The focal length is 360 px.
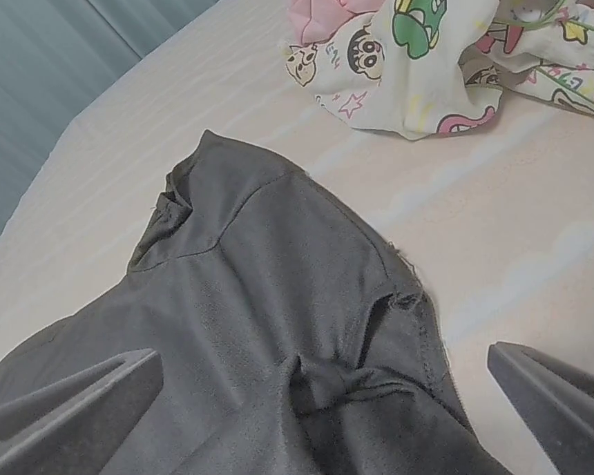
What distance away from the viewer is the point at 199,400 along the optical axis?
0.658ft

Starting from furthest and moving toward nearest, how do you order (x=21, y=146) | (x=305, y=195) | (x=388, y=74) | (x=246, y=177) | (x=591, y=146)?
1. (x=21, y=146)
2. (x=246, y=177)
3. (x=305, y=195)
4. (x=388, y=74)
5. (x=591, y=146)

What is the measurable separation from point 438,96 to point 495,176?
0.056 meters

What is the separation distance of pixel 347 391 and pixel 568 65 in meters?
0.212

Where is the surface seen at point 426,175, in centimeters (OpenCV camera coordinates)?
(7.9, -3.7, 20.7)

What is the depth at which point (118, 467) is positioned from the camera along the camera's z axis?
0.206 m

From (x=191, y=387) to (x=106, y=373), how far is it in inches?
5.75

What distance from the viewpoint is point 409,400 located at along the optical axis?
0.144m

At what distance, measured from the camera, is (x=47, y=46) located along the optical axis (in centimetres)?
129.6

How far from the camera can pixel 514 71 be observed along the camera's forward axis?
0.180 m

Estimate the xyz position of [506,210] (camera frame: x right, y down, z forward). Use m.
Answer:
(0.108, -0.011, 0.168)

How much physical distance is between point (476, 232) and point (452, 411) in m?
0.088

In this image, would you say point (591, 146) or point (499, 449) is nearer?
point (499, 449)

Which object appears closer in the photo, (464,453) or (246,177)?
(464,453)

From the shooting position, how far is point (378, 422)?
14.5cm

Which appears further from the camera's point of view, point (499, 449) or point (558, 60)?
point (558, 60)

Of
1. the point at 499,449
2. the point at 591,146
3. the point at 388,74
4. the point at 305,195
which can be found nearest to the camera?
the point at 499,449

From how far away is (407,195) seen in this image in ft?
0.684

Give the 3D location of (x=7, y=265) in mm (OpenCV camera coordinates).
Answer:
(-607, 80, 644)

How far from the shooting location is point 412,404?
142 mm

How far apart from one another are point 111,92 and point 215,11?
47.9 centimetres

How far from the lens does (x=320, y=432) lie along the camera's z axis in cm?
15.1

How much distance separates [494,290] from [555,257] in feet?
0.107
